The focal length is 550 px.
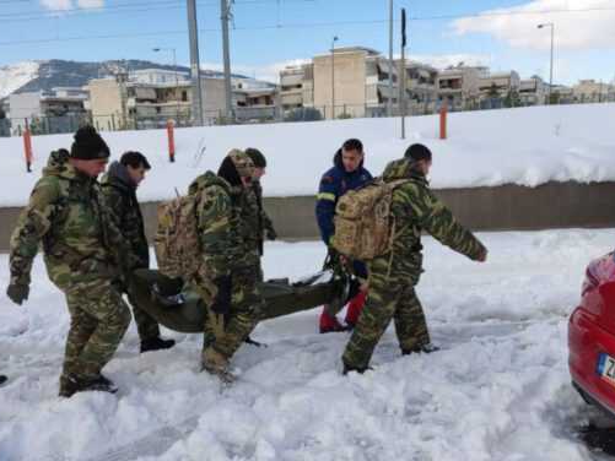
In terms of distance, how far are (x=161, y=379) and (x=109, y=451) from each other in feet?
2.88

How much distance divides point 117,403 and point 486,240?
6.42 metres

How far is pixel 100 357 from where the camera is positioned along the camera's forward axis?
3692 millimetres

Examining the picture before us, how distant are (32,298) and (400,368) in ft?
15.2

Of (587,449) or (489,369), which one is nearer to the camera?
(587,449)

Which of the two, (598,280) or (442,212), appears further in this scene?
(442,212)

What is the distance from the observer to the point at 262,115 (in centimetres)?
2235

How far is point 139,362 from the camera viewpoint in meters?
4.44

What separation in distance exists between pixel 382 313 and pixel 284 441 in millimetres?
1188

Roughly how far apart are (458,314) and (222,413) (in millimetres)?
2970

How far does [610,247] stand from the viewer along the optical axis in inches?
307

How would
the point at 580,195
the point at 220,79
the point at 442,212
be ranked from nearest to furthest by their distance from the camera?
1. the point at 442,212
2. the point at 580,195
3. the point at 220,79

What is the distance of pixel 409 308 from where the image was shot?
14.2ft

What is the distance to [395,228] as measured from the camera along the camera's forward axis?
3904 millimetres

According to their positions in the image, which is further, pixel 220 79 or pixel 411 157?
pixel 220 79

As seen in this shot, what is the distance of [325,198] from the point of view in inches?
195

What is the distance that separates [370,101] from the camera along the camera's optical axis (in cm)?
7327

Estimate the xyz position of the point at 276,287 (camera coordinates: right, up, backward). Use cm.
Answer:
(-27, -50, -483)

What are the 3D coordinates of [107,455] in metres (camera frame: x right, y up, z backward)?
(-1.14, -1.28, -3.13)

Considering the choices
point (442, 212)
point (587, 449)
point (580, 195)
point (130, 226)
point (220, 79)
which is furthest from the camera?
point (220, 79)

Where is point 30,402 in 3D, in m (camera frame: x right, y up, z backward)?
(-1.90, -1.18, -3.75)

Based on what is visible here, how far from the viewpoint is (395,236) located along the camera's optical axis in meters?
3.90

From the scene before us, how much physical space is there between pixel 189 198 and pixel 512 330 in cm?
316
